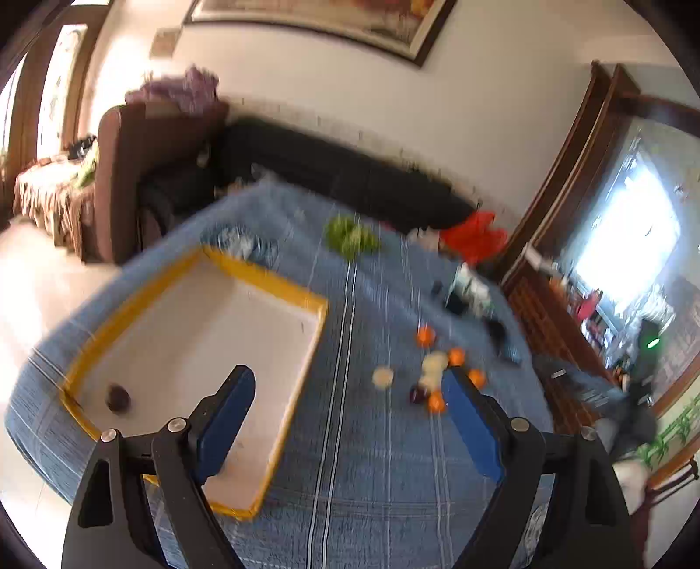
Say the depth of the spot at pixel <298, 92>. In cm, please. Roughly is fine. -> 142 cm
Find the distance between the spot at pixel <127, 239> and the camera. In cm, please. Roughly is fine. -> 111 cm
Has the spot at pixel <505, 329> got more than 50 cm of space between it and the camera? Reply YES or NO. -> YES
In terms of depth, which comes first from the camera: the spot at pixel <169, 219> or the spot at pixel <452, 271>? -> the spot at pixel <452, 271>
depth of the spot at pixel <162, 102>
In cm, please. Roughly is fine. -> 83 cm
